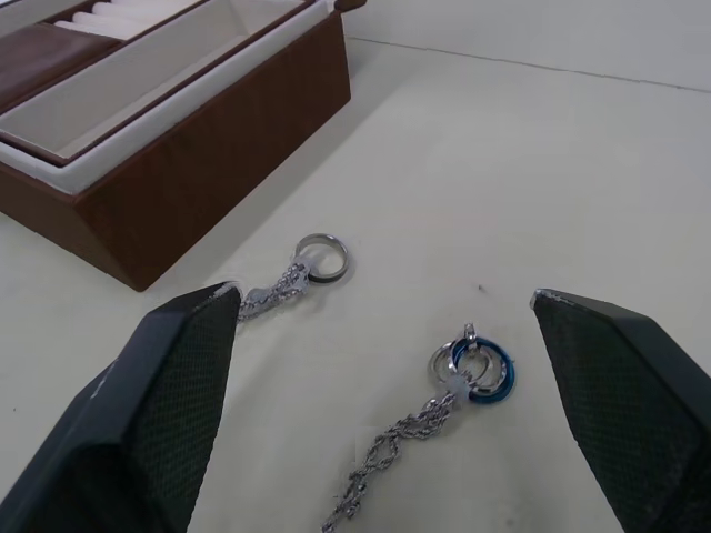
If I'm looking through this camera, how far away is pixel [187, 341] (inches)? Around 2.8 inches.
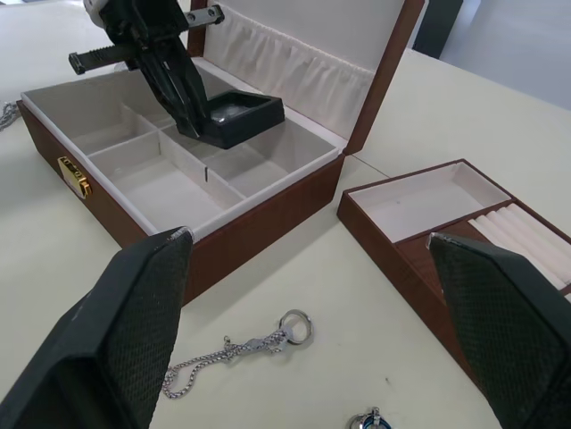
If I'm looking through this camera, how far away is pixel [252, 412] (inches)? Around 7.5 inches.
